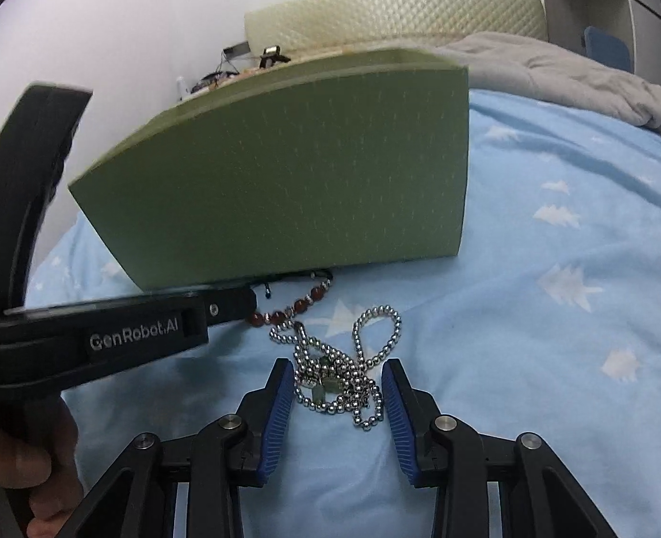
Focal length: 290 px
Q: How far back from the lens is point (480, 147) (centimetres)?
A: About 26.1 cm from the camera.
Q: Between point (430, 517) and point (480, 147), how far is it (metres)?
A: Best guess: 0.312 m.
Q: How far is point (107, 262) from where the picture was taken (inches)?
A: Estimated at 10.2 in.
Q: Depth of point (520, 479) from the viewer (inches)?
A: I'd estimate 1.9 in.
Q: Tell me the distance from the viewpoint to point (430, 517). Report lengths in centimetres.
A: Maybe 6.9 cm.
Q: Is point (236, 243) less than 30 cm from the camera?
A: yes
